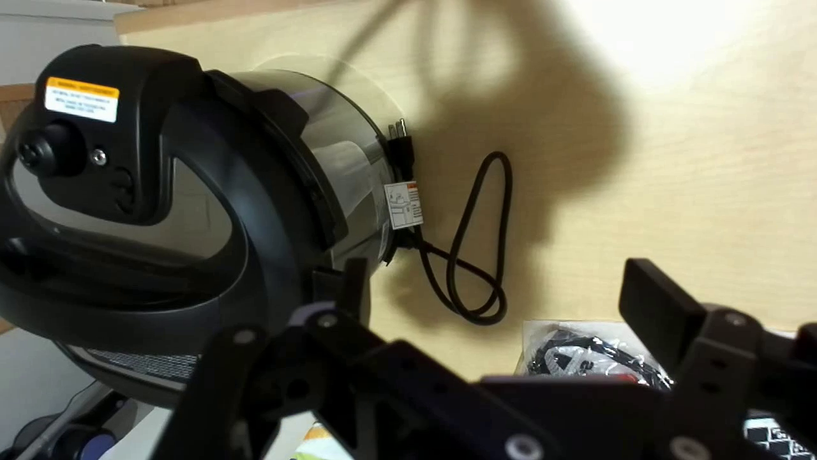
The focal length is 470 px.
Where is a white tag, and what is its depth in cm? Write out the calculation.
Position in the image: (401, 192)
Endpoints: (399, 182), (408, 226)
Size in the image = √((408 − 399)² + (226 − 182)²) = 45 px
Physical size ≈ 4.5 cm
Distance from the camera = focal length × physical size / size in the image = 470 × 4.5 / 45 = 47.0 cm
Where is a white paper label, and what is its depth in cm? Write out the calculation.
Position in the image: (83, 99)
Endpoints: (78, 115), (85, 82)
Size in the image = √((85 − 78)² + (115 − 82)²) = 34 px
Physical size ≈ 2.0 cm
Distance from the camera = focal length × physical size / size in the image = 470 × 2.0 / 34 = 27.6 cm
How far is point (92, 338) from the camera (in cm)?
28.2
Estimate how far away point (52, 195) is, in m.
0.298
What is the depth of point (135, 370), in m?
0.353
